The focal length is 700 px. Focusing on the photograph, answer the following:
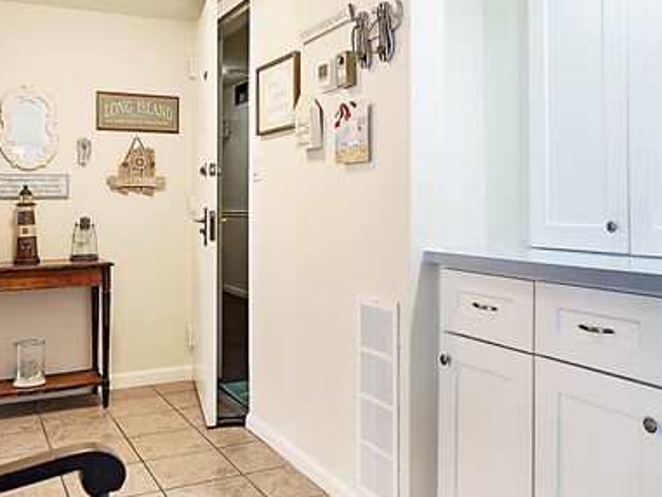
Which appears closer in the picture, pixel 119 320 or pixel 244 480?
pixel 244 480

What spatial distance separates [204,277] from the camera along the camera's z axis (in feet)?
12.2

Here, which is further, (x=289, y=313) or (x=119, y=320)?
(x=119, y=320)

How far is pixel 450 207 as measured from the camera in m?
2.49

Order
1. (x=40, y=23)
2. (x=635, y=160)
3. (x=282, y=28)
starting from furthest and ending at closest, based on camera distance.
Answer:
1. (x=40, y=23)
2. (x=282, y=28)
3. (x=635, y=160)

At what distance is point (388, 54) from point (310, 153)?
0.68 m

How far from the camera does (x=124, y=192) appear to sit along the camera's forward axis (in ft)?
14.1

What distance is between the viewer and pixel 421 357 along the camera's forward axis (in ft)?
7.48

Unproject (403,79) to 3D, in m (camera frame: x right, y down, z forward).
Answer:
(0.24, -0.55, 2.24)

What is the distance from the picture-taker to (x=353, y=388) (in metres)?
2.62

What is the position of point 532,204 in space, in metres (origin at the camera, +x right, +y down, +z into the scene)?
(0.67, -0.15, 2.31)

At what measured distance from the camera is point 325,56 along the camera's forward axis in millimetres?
2723

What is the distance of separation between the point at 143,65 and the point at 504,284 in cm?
313

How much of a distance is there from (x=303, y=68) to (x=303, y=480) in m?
1.70

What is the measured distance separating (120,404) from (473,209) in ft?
8.20

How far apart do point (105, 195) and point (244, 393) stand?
1.47 metres

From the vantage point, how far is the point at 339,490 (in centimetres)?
268

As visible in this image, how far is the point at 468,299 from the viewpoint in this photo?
6.97 ft

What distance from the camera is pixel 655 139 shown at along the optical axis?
1.91 m

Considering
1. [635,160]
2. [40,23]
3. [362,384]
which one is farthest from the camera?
[40,23]

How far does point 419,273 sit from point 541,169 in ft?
1.72

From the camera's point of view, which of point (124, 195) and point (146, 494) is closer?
point (146, 494)

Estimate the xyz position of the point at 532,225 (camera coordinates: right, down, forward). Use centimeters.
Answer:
(67, -8, 232)
